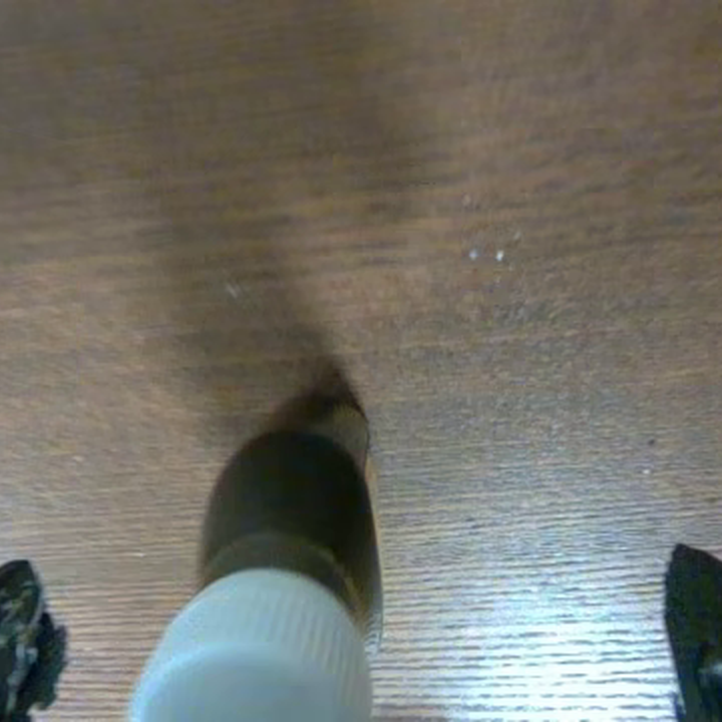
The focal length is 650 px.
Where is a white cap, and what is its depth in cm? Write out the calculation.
Position in the image: (259, 660)
Edge pixels: (157, 645), (362, 645)
Size in the image = 362 - 157 = 205 px
Actual size: about 2.5 cm
Distance = focal length * actual size / size in the image = 650 * 2.5 / 205 = 7.9 cm
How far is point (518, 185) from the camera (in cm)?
17.1
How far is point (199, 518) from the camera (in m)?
0.19
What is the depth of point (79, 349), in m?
0.18
